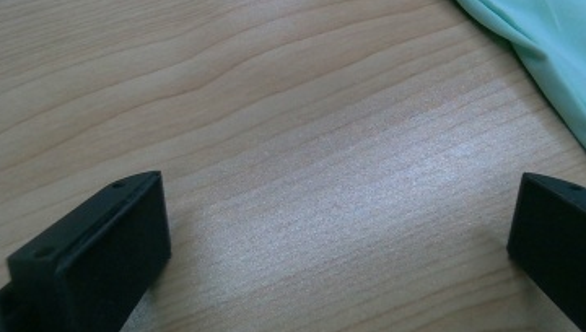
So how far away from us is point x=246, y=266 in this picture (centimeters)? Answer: 9.6 centimeters or so.
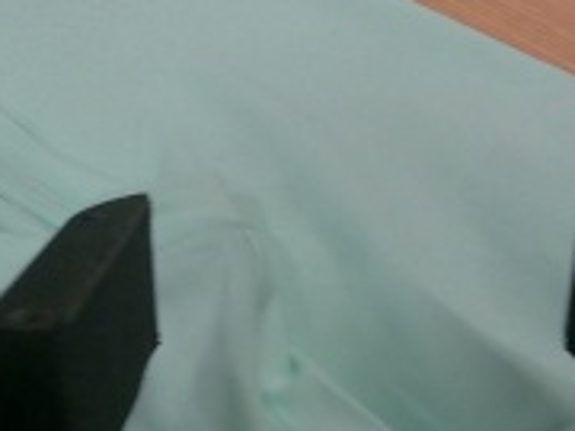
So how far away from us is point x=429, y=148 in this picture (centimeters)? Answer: 16.6 centimeters or so.
